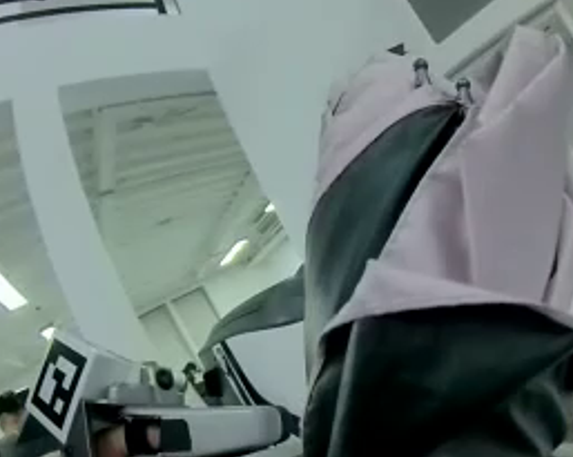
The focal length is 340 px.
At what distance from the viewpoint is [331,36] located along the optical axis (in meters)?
1.19

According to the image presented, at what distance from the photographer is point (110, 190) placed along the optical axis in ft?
9.02

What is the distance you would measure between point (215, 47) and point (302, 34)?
0.71m

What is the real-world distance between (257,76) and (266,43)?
6.28 inches

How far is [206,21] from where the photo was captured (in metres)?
1.84

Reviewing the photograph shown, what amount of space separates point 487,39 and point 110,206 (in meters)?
3.03

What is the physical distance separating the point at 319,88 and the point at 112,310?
112.8 cm

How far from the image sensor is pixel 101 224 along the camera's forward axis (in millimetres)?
3110

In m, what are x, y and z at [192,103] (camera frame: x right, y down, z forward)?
(-0.635, -0.807, 2.290)

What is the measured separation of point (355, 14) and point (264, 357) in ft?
3.65

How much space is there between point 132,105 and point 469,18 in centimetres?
196.8

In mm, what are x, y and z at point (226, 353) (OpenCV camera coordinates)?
(-170, 321, 889)

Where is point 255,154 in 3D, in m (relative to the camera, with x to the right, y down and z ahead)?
(-0.162, -0.365, 1.756)

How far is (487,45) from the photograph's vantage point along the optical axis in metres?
0.54

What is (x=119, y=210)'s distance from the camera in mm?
3086

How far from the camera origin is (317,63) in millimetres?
1269

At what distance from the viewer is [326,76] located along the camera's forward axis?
125.0 centimetres

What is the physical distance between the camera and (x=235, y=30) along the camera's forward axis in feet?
5.38

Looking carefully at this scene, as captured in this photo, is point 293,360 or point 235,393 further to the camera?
point 235,393
